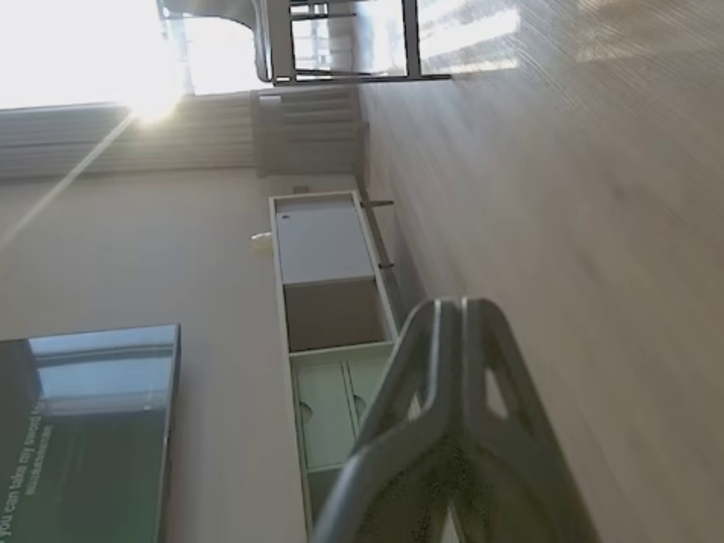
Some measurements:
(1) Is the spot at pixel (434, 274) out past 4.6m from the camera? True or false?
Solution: False
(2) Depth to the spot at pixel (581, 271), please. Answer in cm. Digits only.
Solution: 119.8
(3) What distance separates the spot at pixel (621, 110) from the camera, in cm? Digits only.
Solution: 97.5
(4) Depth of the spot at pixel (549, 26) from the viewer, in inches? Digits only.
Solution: 46.9
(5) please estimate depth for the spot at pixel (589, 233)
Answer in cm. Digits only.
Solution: 113.9
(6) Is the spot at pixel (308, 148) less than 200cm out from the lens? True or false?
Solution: False
